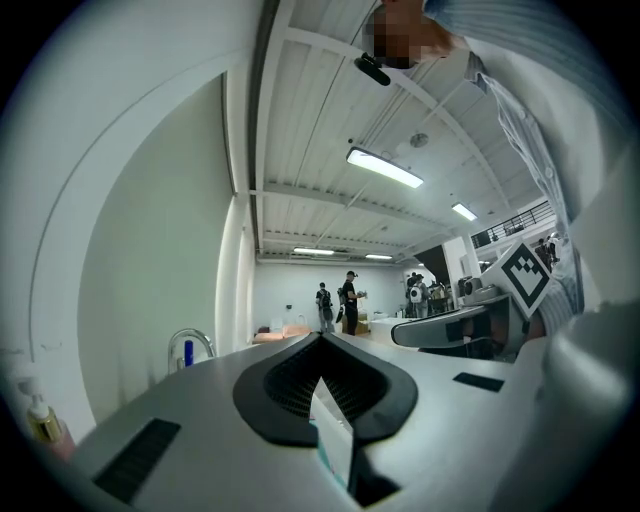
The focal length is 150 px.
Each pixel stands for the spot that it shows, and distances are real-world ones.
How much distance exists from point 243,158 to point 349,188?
1.78m

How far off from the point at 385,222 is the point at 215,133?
12.443ft

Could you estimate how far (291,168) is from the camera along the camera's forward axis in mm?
2047

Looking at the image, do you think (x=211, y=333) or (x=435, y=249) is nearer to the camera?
(x=211, y=333)

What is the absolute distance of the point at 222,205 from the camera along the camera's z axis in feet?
5.02

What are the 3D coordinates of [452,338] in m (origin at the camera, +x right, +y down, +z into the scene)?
(0.138, 0.086, 0.117)

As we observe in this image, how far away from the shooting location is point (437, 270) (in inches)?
217.81

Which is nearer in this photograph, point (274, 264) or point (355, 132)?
point (355, 132)

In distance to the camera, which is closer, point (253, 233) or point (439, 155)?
point (439, 155)

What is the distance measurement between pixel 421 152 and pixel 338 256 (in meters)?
3.96

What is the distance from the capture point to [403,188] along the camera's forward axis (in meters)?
2.50

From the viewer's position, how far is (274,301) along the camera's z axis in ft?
14.99

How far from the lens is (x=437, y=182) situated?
224.6 centimetres

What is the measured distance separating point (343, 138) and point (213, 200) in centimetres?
166.6

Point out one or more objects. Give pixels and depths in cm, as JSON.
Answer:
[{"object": "tap", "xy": [207, 342], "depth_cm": 33.8}]

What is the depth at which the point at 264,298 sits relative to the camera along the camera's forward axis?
4.52 m

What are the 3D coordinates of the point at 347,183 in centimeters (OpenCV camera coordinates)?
(45.8, -125.2, 241.3)

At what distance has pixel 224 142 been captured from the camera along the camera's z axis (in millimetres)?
1155
